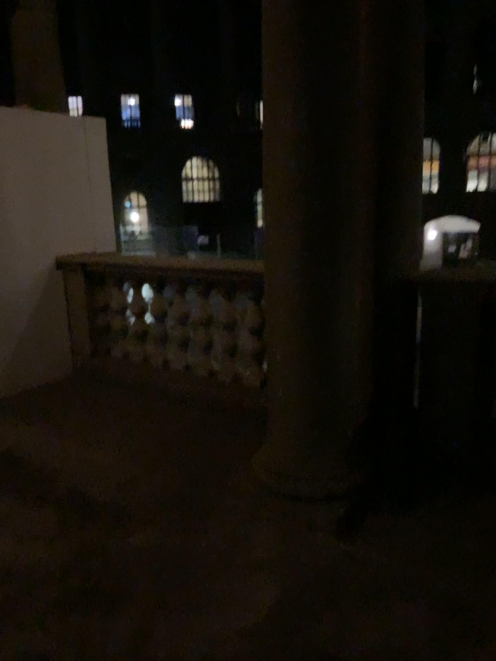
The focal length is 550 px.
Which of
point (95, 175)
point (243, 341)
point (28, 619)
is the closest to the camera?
point (28, 619)

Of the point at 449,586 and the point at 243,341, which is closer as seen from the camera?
the point at 449,586

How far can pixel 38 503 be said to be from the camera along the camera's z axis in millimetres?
2631

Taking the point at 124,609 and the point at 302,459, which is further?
the point at 302,459

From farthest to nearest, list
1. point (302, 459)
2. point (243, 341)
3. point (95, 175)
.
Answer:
point (95, 175)
point (243, 341)
point (302, 459)

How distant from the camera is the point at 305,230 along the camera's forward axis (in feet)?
7.33

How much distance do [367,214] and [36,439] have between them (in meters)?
2.34

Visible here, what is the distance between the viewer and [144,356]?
4.22 meters

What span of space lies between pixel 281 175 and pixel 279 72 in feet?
1.28

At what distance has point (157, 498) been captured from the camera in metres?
2.64

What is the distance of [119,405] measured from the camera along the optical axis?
153 inches

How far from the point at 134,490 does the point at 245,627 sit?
42.6 inches

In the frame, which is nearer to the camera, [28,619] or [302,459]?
[28,619]

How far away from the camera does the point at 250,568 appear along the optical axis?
212 cm

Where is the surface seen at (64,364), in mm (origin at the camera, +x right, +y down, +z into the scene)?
(-1508, 338, 4586)

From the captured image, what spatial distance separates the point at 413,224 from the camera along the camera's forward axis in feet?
9.18

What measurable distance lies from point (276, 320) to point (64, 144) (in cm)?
287

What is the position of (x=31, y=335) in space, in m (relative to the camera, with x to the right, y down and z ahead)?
(-1.68, 0.10, 4.32)

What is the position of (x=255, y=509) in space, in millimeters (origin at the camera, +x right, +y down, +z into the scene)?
(39, 826, 2469)

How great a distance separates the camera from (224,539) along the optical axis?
2.31 m

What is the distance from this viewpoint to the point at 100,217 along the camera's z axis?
4.67 metres

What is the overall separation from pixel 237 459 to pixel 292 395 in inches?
32.1

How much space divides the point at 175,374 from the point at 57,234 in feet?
5.00
